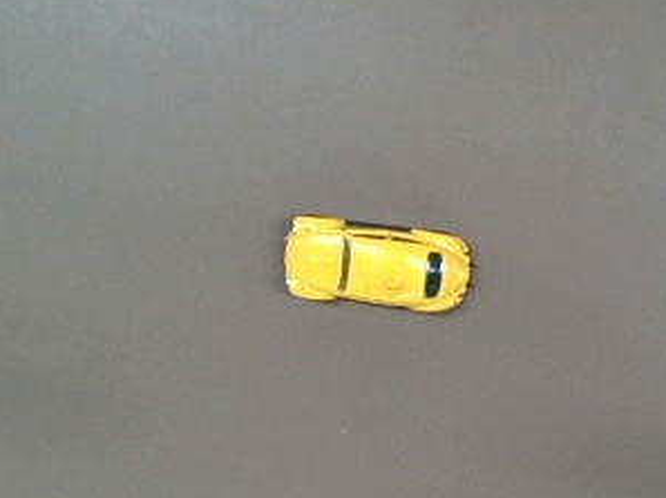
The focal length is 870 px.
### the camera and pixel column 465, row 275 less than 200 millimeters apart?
No.

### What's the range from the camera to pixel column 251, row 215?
524 millimeters.

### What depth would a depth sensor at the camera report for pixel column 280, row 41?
514 millimeters.

